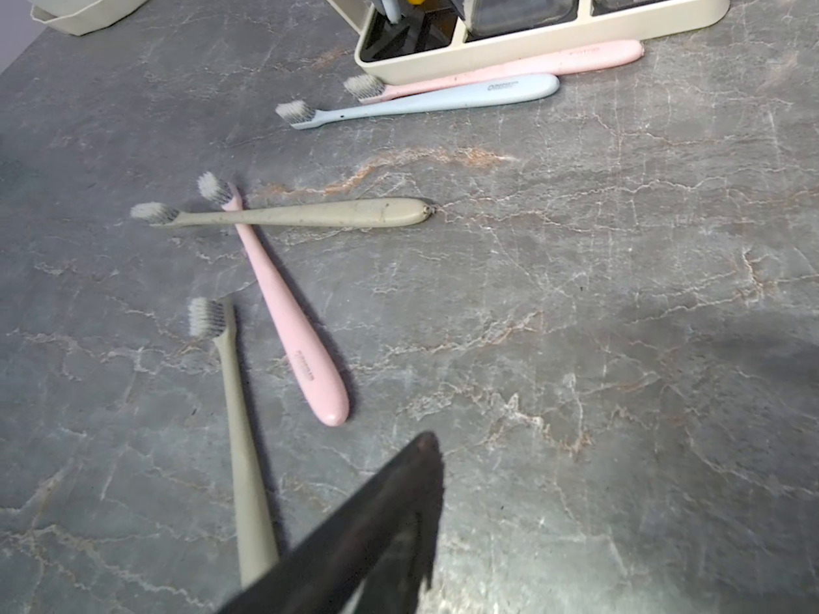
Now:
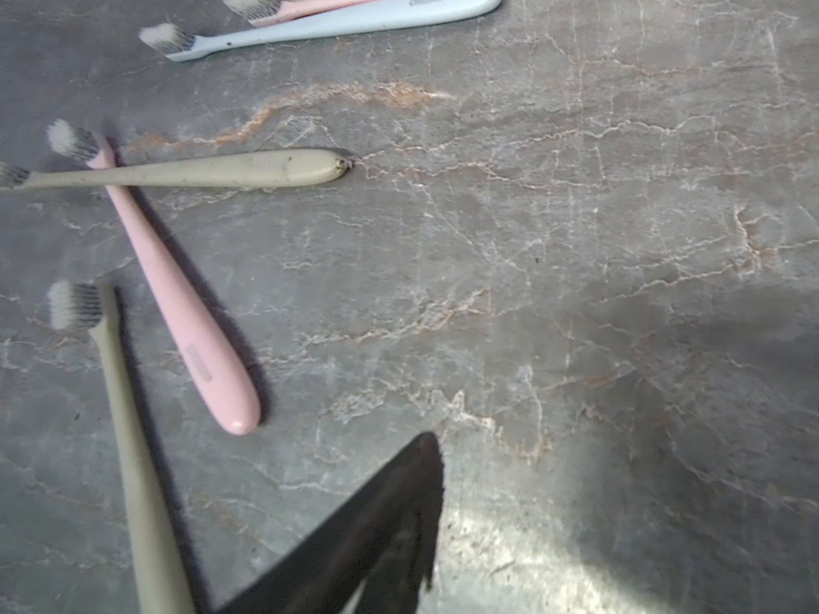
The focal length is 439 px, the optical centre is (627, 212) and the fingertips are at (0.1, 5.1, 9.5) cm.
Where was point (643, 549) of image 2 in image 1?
[665, 530]
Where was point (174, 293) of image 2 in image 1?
[285, 311]
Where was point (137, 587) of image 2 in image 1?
[238, 557]
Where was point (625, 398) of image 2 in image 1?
[652, 401]
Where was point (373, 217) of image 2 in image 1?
[449, 252]
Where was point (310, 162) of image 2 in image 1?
[402, 208]
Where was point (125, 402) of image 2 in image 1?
[238, 399]
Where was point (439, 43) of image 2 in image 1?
[508, 119]
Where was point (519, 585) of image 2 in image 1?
[560, 558]
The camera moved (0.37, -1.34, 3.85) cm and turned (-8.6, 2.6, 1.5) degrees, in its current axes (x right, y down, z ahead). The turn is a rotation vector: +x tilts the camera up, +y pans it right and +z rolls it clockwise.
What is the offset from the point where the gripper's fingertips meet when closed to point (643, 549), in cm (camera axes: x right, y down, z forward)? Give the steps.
Match in image 1: (665, 530)
Lens distortion: small
Without the rotation = (665, 530) rotated by (8.6, -2.6, -1.5) degrees = (649, 437)
Disparity in y = 437 − 549 = -112 px
Pixels from centre = 437 − 212 = 225 px
Depth = (focal length × move down − pixels from centre × move ahead) / disparity = (439 × (-1.34) − 225 × 3.85) / (-112) = (-588.26 − 866.25) / (-112) = -1454.51 / (-112) = 13.0 cm
Right of the camera ≈ 0.5 cm
Down from the camera ≈ 9.4 cm
Offset = (right, down, depth) − fingertips = (0.5, 9.4, 13.0) − (0.1, 5.1, 9.5) = (0.4, 4.3, 3.5) cm
Would the fingertips close on that exact spot? no
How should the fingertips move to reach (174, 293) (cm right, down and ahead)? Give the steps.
Match in image 1: (285, 311)
Lens distortion: small
Without the rotation = (285, 311) rotated by (8.6, -2.6, -1.5) degrees = (263, 255)
Disparity in x = 263 − 174 = 89 px
Pixels from centre = 263 − 627 = -364 px
Depth = (focal length × move right − pixels from centre × move ahead) / disparity = (439 × 0.37 − (-364) × 3.85) / 89 = (162.43 − (-1401.4)) / 89 = 1563.83 / 89 = 17.6 cm
Right of the camera ≈ -18.3 cm
Down from the camera ≈ 3.0 cm
Offset = (right, down, depth) − fingertips = (-18.3, 3.0, 17.6) − (0.1, 5.1, 9.5) = (-18.4, -2.1, 8.1) cm
Would the fingertips close on that exact spot? no
